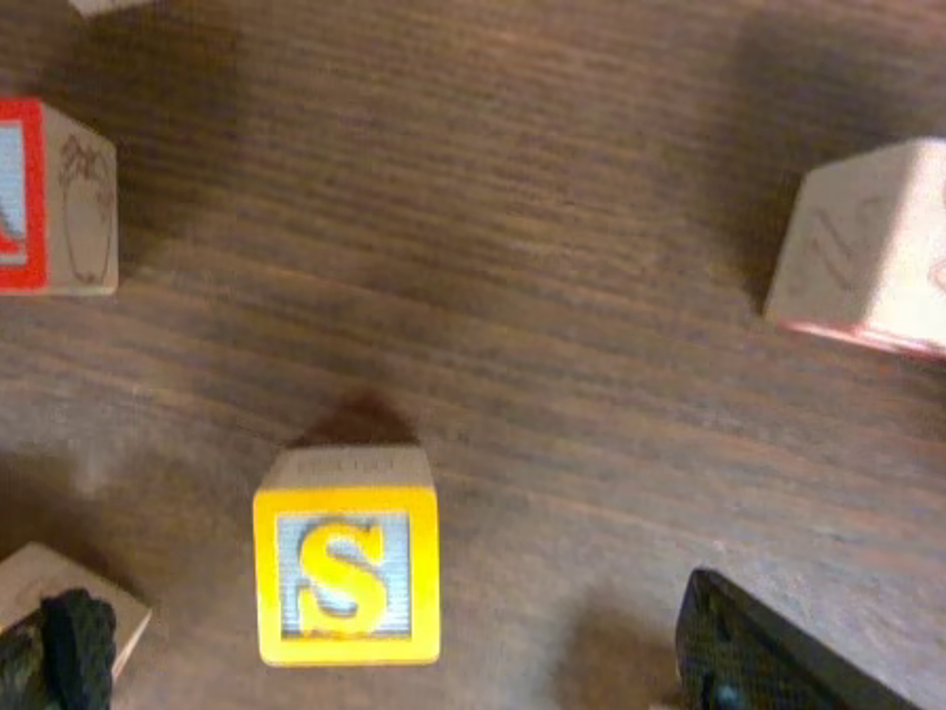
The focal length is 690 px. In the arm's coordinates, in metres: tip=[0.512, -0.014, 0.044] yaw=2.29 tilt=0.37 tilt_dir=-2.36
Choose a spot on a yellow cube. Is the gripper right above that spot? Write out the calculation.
Yellow cube: pixel (345, 499)
Going straight down, the gripper lands at: (371, 573)
Error right in the picture ≈ -0.004 m
Error up in the picture ≈ 0.013 m
Picture right, in the arm's axes = (cos(yaw), sin(yaw)) = (cos(2.29), sin(2.29)) = (-0.659, 0.752)
Picture up, in the arm's axes = (-sin(yaw), cos(yaw)) = (-0.752, -0.659)
Move = error right * picture right + error up * picture up = -0.004 * (-0.659, 0.752) + 0.013 * (-0.752, -0.659) = (-0.007, -0.012) m
Goal = tip + move = (0.512, -0.014) + (-0.007, -0.012) = (0.505, -0.026) m
Length of the move = sqrt((-0.007)^2 + (-0.012)^2) = 0.014 m
Lined up (within 0.02 m)? 0.014 < 0.02, so yes
